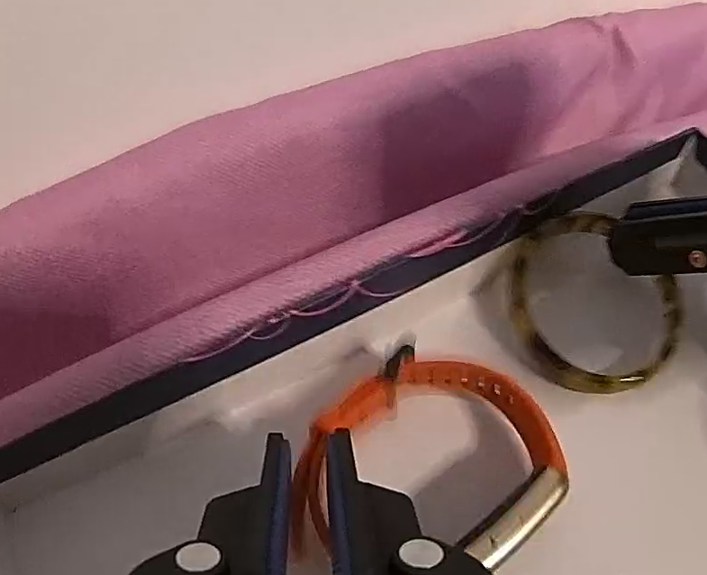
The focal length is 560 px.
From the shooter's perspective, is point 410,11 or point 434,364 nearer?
point 434,364

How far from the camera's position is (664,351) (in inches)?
6.29

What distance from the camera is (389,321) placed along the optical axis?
16.3 cm

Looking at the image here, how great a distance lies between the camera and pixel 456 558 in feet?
0.233

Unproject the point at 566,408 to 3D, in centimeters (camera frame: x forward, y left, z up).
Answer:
(15.5, -6.4, -3.5)

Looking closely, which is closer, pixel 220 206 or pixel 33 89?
pixel 33 89

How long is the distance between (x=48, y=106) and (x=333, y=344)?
121 millimetres

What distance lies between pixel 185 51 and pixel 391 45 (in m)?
0.083

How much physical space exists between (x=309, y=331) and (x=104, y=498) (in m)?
0.076

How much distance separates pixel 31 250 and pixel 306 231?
102 mm

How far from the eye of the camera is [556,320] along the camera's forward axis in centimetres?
17.4

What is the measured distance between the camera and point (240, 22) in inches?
6.81

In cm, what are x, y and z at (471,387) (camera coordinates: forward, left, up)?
(14.8, -3.3, -2.7)

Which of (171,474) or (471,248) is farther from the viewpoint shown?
(471,248)

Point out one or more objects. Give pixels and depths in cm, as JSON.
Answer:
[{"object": "orange wristband", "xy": [488, 394], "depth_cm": 14.7}, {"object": "shallow navy-edged box", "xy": [614, 565], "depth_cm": 12.5}]

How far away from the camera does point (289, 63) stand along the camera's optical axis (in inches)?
7.60

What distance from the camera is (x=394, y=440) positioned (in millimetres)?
151

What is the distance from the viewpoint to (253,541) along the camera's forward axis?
0.078 metres
